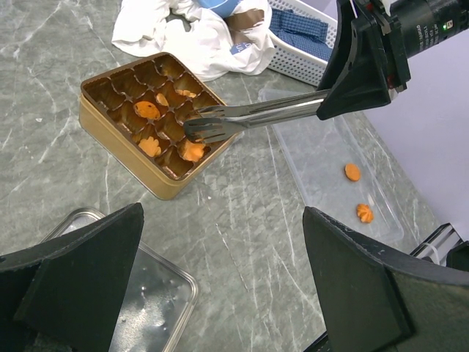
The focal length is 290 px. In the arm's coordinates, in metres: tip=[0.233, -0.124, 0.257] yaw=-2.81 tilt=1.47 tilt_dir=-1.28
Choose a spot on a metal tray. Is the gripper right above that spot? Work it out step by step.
Metal tray: at (162, 293)
Going straight down, the gripper lands at: (134, 295)
Error right in the picture ≈ 0.033 m
Error up in the picture ≈ 0.006 m
Picture right, in the arm's axes = (cos(yaw), sin(yaw)) = (cos(-2.81), sin(-2.81)) = (-0.946, -0.326)
Picture up, in the arm's axes = (-sin(yaw), cos(yaw)) = (0.326, -0.946)
Move = error right × picture right + error up × picture up = 0.033 × (-0.946, -0.326) + 0.006 × (0.326, -0.946) = (-0.029, -0.016) m
New position = tip + move = (0.233, -0.124) + (-0.029, -0.016) = (0.204, -0.140) m
Length of the move = √((-0.029)² + (-0.016)²) = 0.033 m
Lined up (within 0.02 m)? 0.033 ≥ 0.02, so no
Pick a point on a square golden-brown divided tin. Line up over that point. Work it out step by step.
Square golden-brown divided tin: at (110, 117)
Going straight down, the gripper lands at: (134, 295)
Error right in the picture ≈ -0.083 m
Error up in the picture ≈ 0.213 m
Picture right, in the arm's axes = (cos(yaw), sin(yaw)) = (cos(-2.81), sin(-2.81)) = (-0.946, -0.326)
Picture up, in the arm's axes = (-sin(yaw), cos(yaw)) = (0.326, -0.946)
Move = error right × picture right + error up × picture up = -0.083 × (-0.946, -0.326) + 0.213 × (0.326, -0.946) = (0.148, -0.174) m
New position = tip + move = (0.233, -0.124) + (0.148, -0.174) = (0.381, -0.298) m
Length of the move = √(0.148² + (-0.174)²) = 0.228 m
Lined up before moving (within 0.02 m)? 0.228 ≥ 0.02, so no
